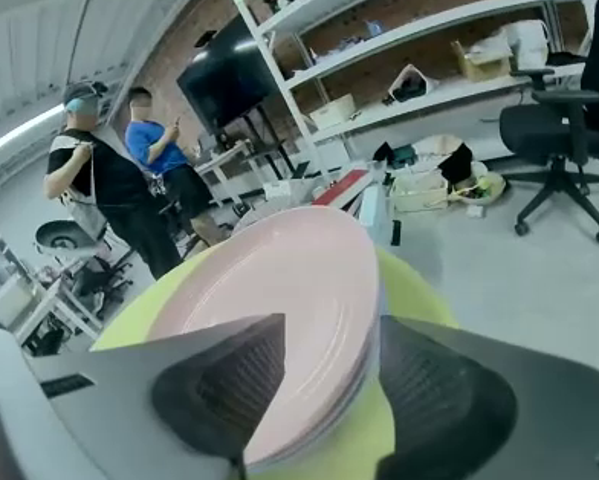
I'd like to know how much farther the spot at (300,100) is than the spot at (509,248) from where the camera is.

1.21 m.

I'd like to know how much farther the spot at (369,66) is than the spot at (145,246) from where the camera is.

0.30 m.

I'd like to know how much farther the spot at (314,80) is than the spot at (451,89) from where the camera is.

0.78 m.

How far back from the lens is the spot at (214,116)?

2.09 m.

